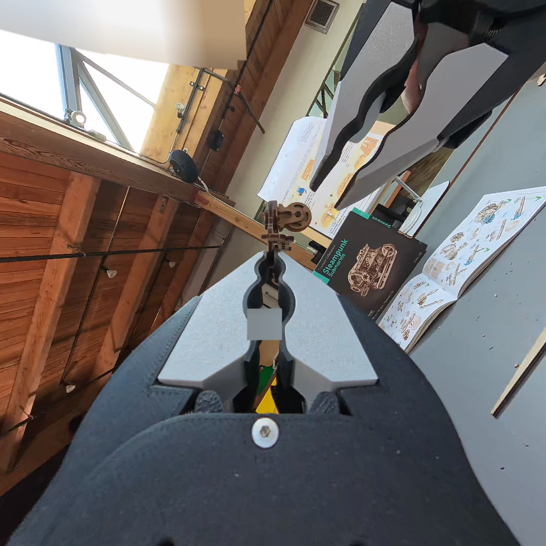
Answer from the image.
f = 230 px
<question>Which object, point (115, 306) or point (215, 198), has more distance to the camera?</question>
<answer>point (115, 306)</answer>
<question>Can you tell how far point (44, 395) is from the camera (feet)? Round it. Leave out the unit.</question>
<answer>12</answer>
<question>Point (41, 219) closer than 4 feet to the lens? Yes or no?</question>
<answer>no</answer>
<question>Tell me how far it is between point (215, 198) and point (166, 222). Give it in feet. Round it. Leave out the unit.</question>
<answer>3</answer>
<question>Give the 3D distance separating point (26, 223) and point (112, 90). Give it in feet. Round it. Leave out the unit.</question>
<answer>6</answer>
